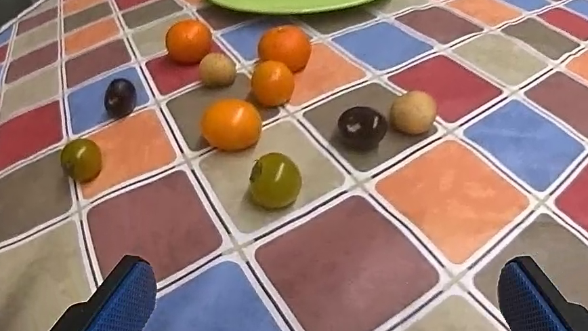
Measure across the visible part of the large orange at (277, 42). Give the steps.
Real size ≈ 3.9 cm
Edge pixels: (261, 36), (309, 55)
Size in the image = sqrt((309 - 261)^2 + (55 - 36)^2) = 52 px
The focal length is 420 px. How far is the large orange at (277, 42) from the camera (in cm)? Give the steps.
Depth = focal length * real size / size in the image = 420 * 3.9 / 52 = 31.5 cm
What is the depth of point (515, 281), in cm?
9.7
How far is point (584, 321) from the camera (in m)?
0.072
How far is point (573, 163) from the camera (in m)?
0.233
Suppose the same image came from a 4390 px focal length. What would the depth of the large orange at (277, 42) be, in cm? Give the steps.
Depth = focal length * real size / size in the image = 4390 * 3.9 / 52 = 329.2 cm
